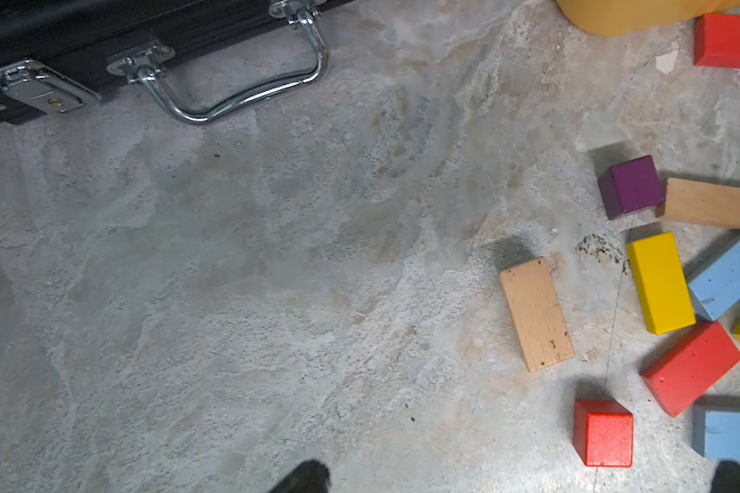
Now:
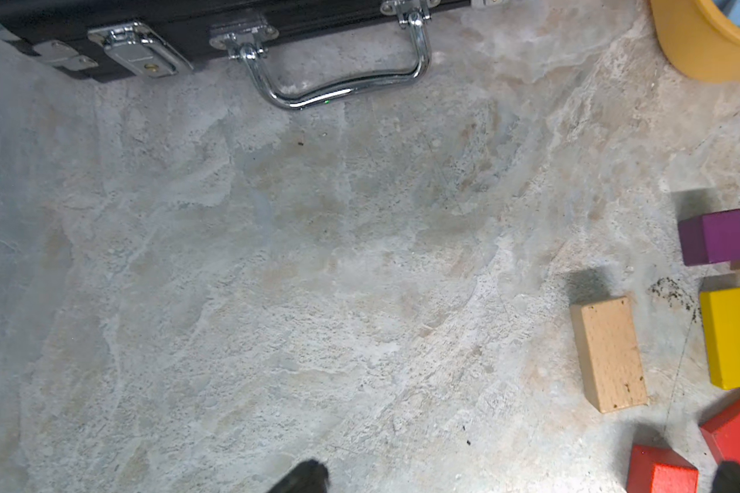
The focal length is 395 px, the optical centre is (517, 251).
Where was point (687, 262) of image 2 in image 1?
[610, 217]
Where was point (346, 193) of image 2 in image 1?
[267, 196]
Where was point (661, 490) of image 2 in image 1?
[597, 438]
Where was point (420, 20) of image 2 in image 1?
[309, 18]
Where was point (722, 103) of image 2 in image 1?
[631, 54]
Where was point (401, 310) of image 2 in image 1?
[332, 301]
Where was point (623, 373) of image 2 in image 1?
[547, 331]
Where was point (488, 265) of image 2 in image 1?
[413, 246]
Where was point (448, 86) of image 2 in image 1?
[354, 79]
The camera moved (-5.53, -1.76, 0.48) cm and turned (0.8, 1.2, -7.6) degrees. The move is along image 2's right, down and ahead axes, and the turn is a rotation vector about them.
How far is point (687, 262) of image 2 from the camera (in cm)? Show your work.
In image 1: (610, 217)
Lens distortion: small
With the camera's turn undone = (610, 217) rotated by (-0.8, -1.2, 7.6) degrees = (605, 235)
Disparity in x = 605 - 687 = -82 px
Pixels from centre = 605 - 517 = 88 px
Depth = (focal length * move right - pixels from centre * move ahead) / disparity = (395 * (-5.53) - 88 * 0.48) / (-82) = (-2184.35 - 42.24) / (-82) = -2226.59 / (-82) = 27.2 cm
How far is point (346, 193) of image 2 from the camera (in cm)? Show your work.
In image 1: (267, 196)
Lens distortion: small
With the camera's turn undone = (267, 196) rotated by (-0.8, -1.2, 7.6) degrees = (265, 167)
Disparity in x = 265 - 346 = -81 px
Pixels from centre = 265 - 517 = -252 px
Depth = (focal length * move right - pixels from centre * move ahead) / disparity = (395 * (-5.53) - (-252) * 0.48) / (-81) = (-2184.35 - (-120.96)) / (-81) = -2063.39 / (-81) = 25.5 cm
